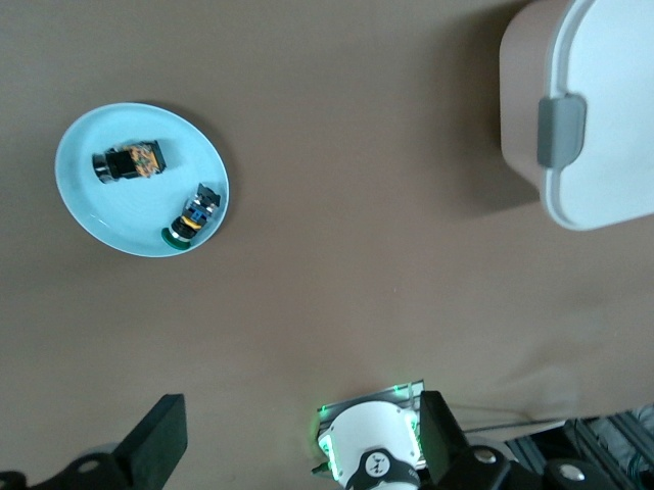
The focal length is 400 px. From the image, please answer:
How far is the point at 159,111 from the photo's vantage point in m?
0.42

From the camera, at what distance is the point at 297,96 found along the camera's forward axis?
445 mm

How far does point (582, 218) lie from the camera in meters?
0.40

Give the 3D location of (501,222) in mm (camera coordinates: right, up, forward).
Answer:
(245, 40, 567)

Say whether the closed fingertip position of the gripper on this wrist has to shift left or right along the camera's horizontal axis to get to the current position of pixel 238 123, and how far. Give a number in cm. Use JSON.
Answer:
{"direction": "left", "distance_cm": 9.4}

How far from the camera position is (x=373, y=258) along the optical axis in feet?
1.85

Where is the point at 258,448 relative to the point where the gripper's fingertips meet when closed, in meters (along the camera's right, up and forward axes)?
(-0.123, -0.306, 0.563)

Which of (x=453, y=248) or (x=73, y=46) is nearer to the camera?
(x=73, y=46)

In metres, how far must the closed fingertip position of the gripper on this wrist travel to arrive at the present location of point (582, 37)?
0.35

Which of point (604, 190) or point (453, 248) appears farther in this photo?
point (453, 248)

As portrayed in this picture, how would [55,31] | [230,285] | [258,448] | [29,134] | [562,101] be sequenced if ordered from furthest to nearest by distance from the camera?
[258,448] → [230,285] → [29,134] → [55,31] → [562,101]

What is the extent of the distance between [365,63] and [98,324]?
491 mm

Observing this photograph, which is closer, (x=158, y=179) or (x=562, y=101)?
(x=562, y=101)

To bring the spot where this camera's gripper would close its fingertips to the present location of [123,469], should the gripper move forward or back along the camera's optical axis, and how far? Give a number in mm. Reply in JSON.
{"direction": "back", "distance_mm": 55}

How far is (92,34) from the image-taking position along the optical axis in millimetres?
388

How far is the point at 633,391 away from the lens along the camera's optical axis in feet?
2.69

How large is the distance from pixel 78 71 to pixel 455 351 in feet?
2.16

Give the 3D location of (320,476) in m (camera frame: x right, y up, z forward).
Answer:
(-0.020, -0.461, 0.799)

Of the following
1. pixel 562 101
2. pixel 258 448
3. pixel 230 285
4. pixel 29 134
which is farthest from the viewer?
pixel 258 448

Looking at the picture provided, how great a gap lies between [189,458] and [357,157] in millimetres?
614

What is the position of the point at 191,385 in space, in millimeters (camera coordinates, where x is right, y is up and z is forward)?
(-221, -217, 629)

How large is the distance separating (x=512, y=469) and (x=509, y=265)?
0.56 m

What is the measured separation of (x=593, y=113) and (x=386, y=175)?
0.23 metres

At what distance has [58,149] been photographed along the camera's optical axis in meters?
0.42

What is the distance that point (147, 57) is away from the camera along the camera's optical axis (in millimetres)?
405

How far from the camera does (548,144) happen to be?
35.7 centimetres

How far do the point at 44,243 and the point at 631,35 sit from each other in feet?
2.09
